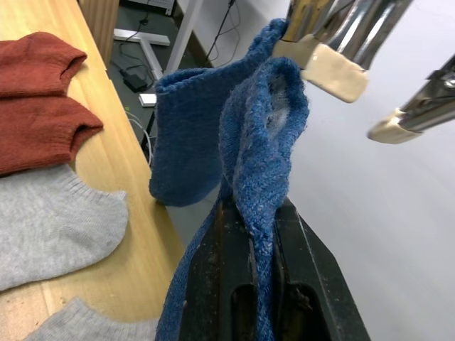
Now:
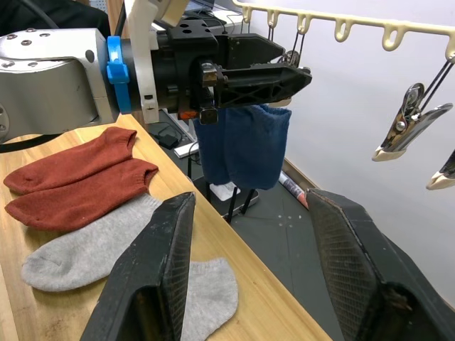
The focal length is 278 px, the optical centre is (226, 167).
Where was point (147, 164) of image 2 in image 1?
[86, 114]
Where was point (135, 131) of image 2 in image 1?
[84, 55]
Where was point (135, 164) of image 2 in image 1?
[66, 108]
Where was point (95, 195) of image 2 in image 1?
out of view
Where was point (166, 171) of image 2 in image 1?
[114, 135]
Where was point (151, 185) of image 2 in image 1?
[82, 151]
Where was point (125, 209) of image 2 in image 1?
[17, 184]
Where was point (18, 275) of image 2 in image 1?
out of view
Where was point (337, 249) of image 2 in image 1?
on the gripper
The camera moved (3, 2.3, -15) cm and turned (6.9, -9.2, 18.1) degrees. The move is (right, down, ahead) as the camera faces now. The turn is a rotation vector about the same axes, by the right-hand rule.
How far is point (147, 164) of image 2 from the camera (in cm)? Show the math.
Same point in image 1: (86, 114)
Lens distortion: small
Without the rotation = (86, 114) rotated by (-6.9, 9.2, -18.1) degrees = (135, 186)
Shift in y = 186 − 164 = 22 px
Pixels from centre = 186 − 167 = 19 px
Depth = (focal length × move down − pixels from centre × move ahead) ÷ shift = (278 × 2.3 − 19 × (-15)) ÷ 22 = (639.4 − (-285)) ÷ 22 = 924.4 ÷ 22 = 42.0 cm
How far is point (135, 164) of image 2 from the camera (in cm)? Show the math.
Same point in image 1: (66, 108)
Lens distortion: small
Without the rotation = (66, 108) rotated by (-6.9, 9.2, -18.1) degrees = (117, 186)
Shift in y = 186 − 164 = 22 px
Pixels from centre = 186 − 167 = 19 px
Depth = (focal length × move down − pixels from centre × move ahead) ÷ shift = (278 × 2.3 − 19 × (-15)) ÷ 22 = (639.4 − (-285)) ÷ 22 = 924.4 ÷ 22 = 42.0 cm
